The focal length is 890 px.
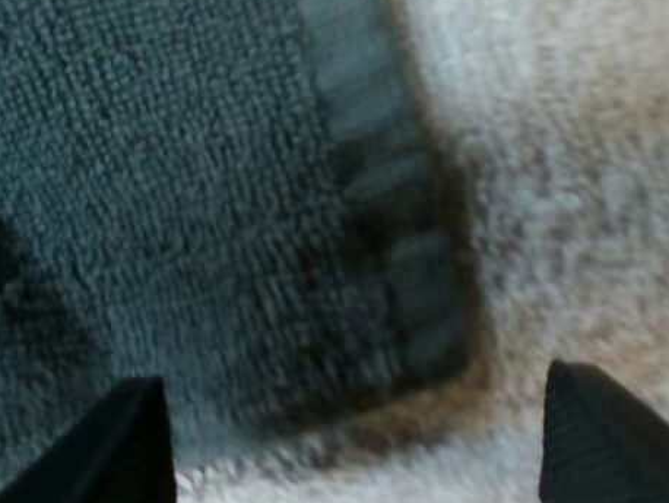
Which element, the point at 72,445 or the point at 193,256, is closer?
the point at 72,445

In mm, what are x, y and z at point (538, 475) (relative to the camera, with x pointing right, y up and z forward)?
(34, -38, 152)

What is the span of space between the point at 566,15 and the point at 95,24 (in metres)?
0.076

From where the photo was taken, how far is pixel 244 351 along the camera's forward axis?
0.156 metres

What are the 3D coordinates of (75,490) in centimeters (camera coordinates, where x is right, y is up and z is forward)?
(-2.6, -2.4, 8.9)

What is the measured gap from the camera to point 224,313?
0.509ft

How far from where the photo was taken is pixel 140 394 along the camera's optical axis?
115 millimetres

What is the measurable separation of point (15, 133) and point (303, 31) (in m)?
0.055

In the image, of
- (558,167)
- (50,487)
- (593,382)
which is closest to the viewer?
(50,487)

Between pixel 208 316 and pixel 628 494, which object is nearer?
pixel 628 494

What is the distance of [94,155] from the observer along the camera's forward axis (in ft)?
0.505

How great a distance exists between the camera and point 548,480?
12.7cm

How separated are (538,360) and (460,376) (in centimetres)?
1.3

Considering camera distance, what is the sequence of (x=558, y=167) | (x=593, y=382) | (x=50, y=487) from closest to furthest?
(x=50, y=487) < (x=593, y=382) < (x=558, y=167)

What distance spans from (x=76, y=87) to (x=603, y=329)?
0.316 feet

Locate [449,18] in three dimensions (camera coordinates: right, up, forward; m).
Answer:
(0.018, 0.036, 0.138)

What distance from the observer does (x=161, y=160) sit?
15.1 cm

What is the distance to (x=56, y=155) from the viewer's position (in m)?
0.156

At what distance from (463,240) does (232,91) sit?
0.148 ft

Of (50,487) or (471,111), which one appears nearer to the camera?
(50,487)

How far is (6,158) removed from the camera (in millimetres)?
158

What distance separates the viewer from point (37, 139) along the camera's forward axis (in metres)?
0.156
